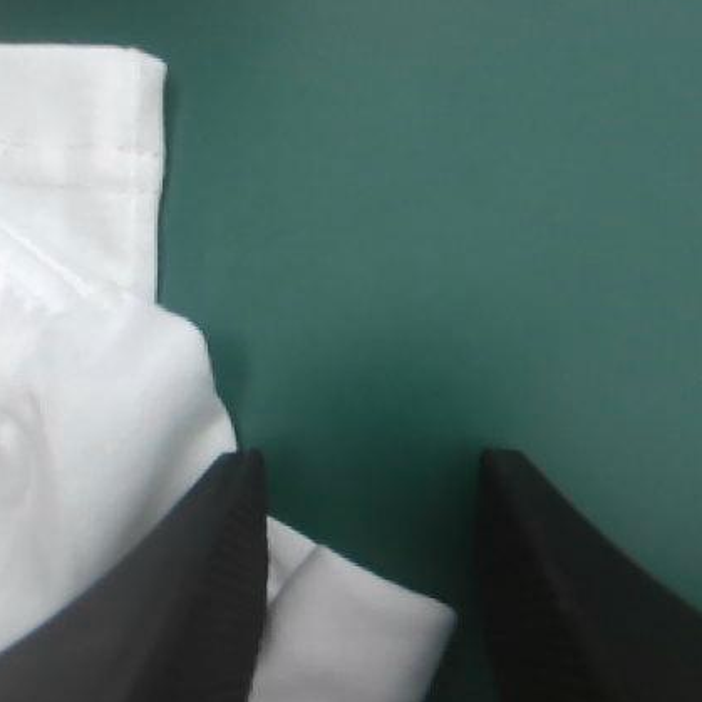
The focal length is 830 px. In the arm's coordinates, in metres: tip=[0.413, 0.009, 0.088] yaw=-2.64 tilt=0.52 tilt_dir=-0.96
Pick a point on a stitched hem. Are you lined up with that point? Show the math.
Stitched hem: at (76, 151)
Where the gripper would land: (369, 503)
Error right in the image ≈ -0.053 m
Error up in the image ≈ 0.059 m
Image right, in the arm's axes = (cos(yaw), sin(yaw)) = (cos(-2.64), sin(-2.64)) = (-0.877, -0.481)
Image up, in the arm's axes = (-sin(yaw), cos(yaw)) = (0.481, -0.877)
Move = error right × image right + error up × image up = -0.053 × (-0.877, -0.481) + 0.059 × (0.481, -0.877) = (0.075, -0.026) m
Target = tip + move = (0.413, 0.009) + (0.075, -0.026) = (0.488, -0.017) m
Length of the move = √(0.075² + (-0.026)²) = 0.079 m
Lined up (within 0.02 m)? 0.079 ≥ 0.02, so no
